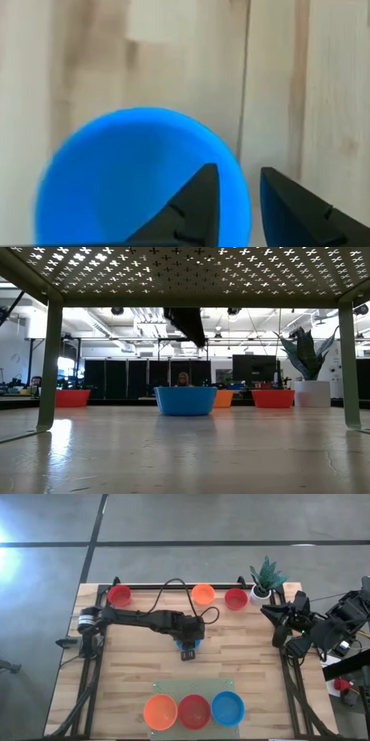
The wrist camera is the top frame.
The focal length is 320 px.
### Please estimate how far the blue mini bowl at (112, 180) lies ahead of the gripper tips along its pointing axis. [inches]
The blue mini bowl at (112, 180): 3.8 inches.

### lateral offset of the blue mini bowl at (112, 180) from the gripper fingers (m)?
Roughly 0.080 meters to the left for the blue mini bowl at (112, 180).

